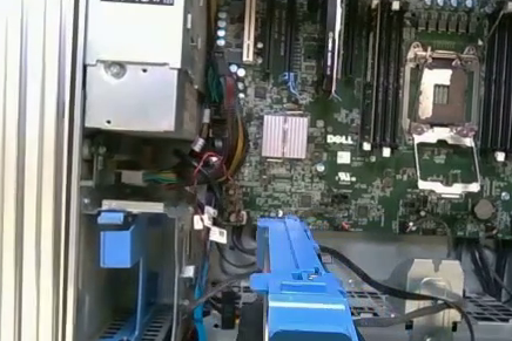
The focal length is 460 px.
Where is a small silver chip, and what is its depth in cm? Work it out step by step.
Position in the image: (284, 133)
Endpoints: (262, 135), (306, 138)
Span in pixels = sqrt((306 - 262)^2 + (138 - 135)^2) = 44 px
True span ≈ 4.4 cm
Depth = focal length * true span / span in pixels = 460 * 4.4 / 44 = 46.0 cm
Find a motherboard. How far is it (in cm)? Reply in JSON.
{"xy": [378, 58], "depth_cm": 45.7}
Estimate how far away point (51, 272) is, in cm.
48.7
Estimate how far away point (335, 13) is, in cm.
39.0
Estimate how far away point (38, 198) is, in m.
0.485
